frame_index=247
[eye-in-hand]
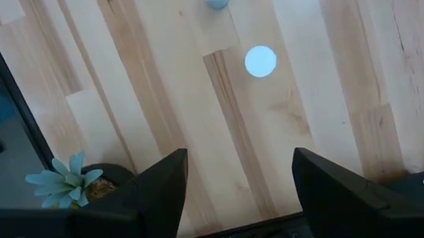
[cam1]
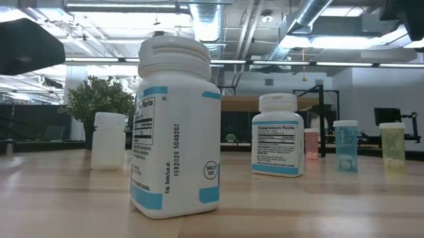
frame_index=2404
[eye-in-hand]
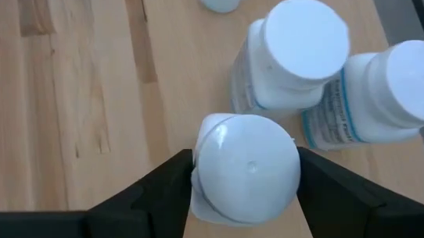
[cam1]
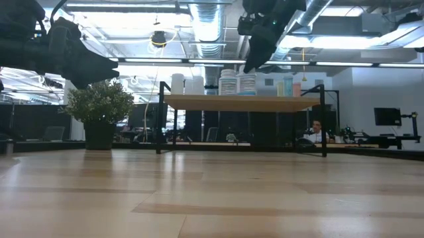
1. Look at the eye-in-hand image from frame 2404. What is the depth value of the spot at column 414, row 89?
The camera is separated from the spot at column 414, row 89 by 108 mm.
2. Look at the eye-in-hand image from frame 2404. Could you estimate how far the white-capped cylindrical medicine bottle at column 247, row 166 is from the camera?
The white-capped cylindrical medicine bottle at column 247, row 166 is at a depth of 90 mm.
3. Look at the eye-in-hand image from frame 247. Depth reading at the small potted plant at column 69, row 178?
The small potted plant at column 69, row 178 sits 246 mm from the camera.
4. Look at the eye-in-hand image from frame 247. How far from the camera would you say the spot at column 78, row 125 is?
The depth of the spot at column 78, row 125 is 321 mm.
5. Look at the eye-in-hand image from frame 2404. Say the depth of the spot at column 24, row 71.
From where the picture was taken, the spot at column 24, row 71 is about 313 mm away.
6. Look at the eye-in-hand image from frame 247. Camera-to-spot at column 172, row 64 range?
From the lens, the spot at column 172, row 64 is about 286 mm away.
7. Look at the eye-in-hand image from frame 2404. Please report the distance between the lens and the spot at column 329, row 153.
The depth at the spot at column 329, row 153 is 184 mm.
